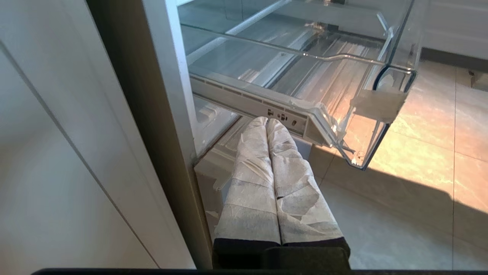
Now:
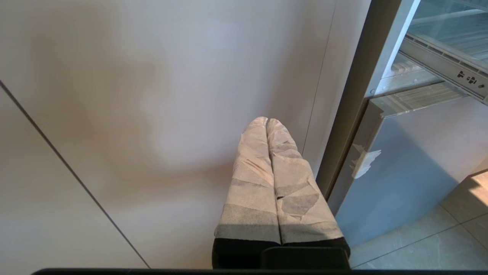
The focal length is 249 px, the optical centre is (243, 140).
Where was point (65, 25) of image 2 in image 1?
out of view
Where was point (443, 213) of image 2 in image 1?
[368, 190]
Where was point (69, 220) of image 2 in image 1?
out of view
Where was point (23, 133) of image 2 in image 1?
out of view
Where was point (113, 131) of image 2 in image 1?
out of view
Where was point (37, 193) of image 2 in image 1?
out of view
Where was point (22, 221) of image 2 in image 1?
out of view
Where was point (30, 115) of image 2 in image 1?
out of view
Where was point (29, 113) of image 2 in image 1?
out of view
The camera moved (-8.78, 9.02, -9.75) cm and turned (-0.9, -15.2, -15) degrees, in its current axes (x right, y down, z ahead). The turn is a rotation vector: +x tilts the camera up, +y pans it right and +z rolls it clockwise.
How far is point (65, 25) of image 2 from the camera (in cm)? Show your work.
Match in image 1: out of view, so can't triangulate
Depth by eye ≈ 27.0 cm
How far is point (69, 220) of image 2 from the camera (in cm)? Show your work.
Match in image 1: out of view, so can't triangulate
Depth by eye ≈ 48.1 cm
